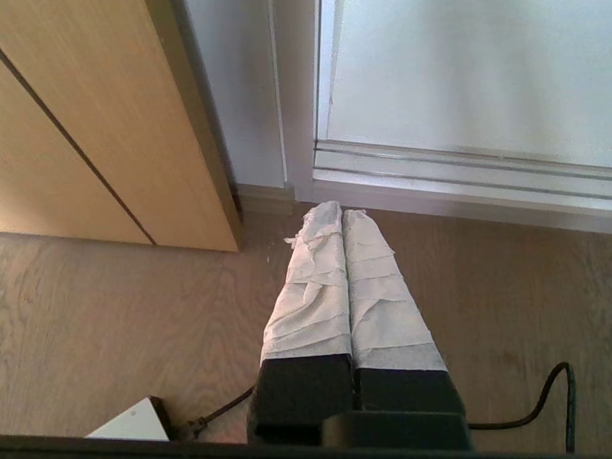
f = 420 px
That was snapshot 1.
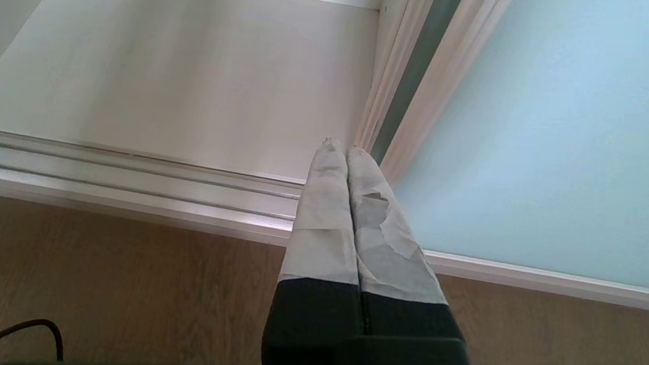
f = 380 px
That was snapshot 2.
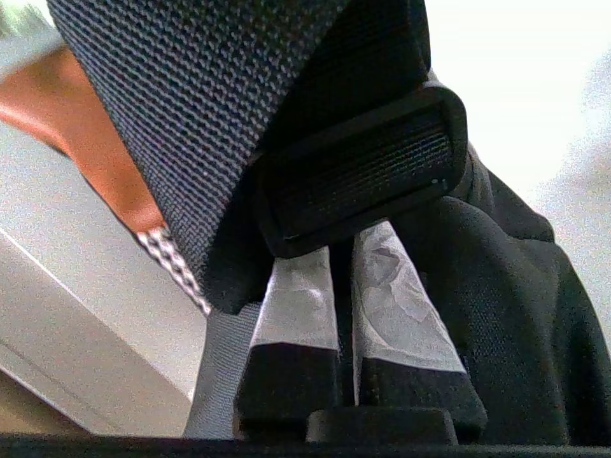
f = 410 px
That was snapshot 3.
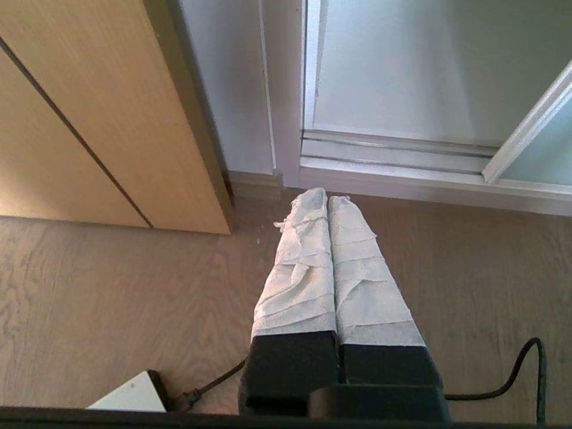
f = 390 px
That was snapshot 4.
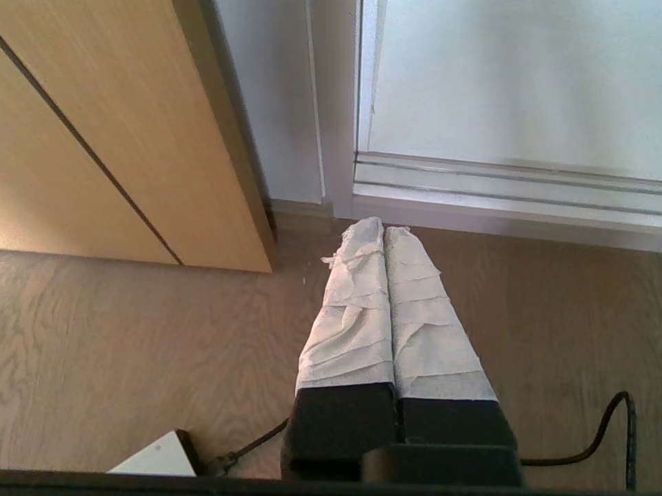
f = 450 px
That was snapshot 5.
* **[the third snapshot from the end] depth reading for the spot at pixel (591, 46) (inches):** 14
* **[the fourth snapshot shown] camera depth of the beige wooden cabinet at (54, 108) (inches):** 17
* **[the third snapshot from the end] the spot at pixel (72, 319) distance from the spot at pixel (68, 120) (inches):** 10
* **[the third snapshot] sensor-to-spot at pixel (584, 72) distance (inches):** 15
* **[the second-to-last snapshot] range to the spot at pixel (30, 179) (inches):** 24
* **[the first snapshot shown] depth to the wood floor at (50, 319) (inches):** 27
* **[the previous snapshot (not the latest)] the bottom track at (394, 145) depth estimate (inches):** 31
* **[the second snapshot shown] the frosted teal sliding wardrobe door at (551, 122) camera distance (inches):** 14
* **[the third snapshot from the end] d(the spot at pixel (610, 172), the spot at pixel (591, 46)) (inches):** 5
